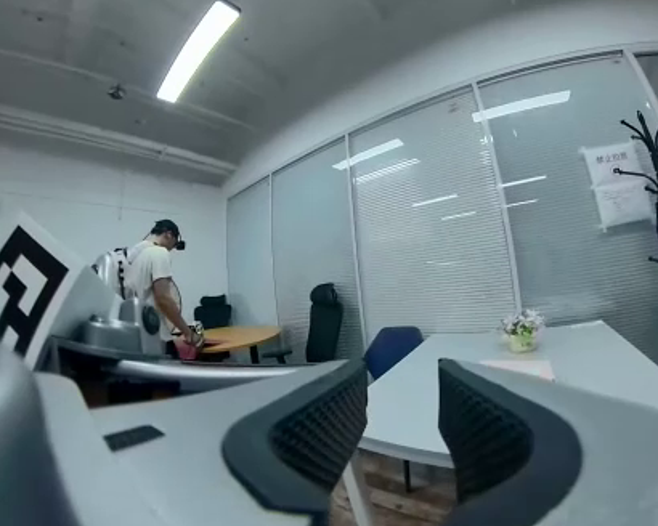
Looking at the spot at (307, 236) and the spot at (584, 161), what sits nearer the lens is the spot at (584, 161).
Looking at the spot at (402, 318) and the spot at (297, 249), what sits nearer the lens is the spot at (402, 318).
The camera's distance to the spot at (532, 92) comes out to 89.8 centimetres.
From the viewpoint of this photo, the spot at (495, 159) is 110.2 centimetres away.
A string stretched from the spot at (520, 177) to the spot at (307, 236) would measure 172.4 centimetres.
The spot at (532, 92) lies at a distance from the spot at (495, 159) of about 52.7 centimetres.
